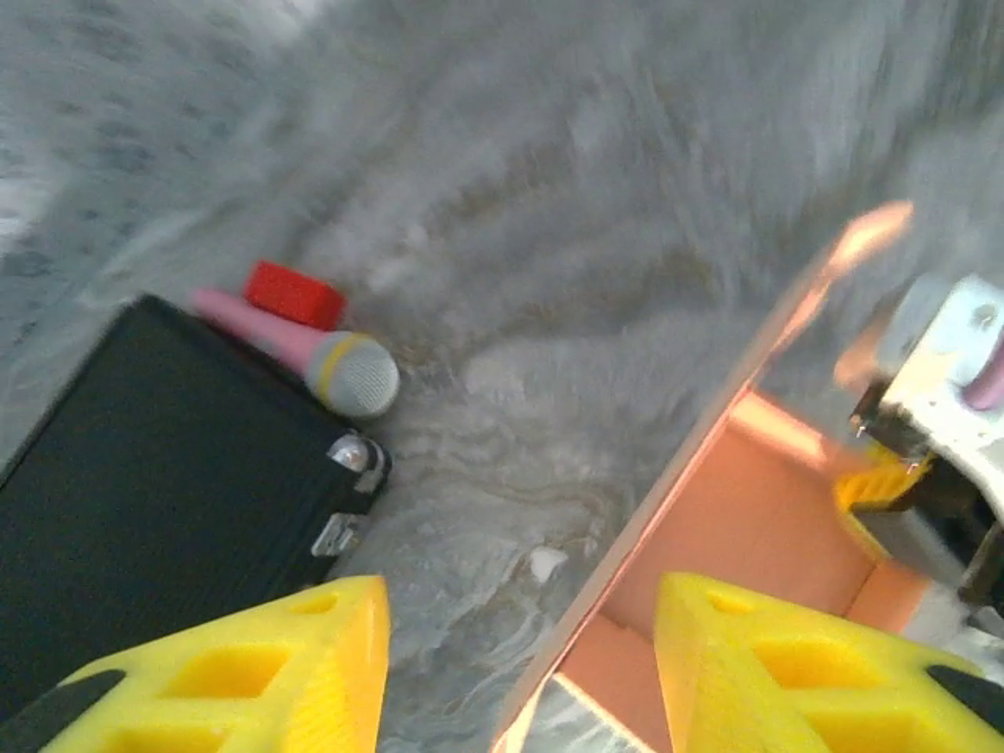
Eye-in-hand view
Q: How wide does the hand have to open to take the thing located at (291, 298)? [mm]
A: 31
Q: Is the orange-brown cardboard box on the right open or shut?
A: Open
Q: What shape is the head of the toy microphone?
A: The head of the microphone is rounded, like a ball.
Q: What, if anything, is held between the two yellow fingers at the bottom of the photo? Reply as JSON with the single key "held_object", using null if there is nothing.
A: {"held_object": null}
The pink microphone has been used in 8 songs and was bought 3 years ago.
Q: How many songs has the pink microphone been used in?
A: The pink microphone has been used in 8 songs.
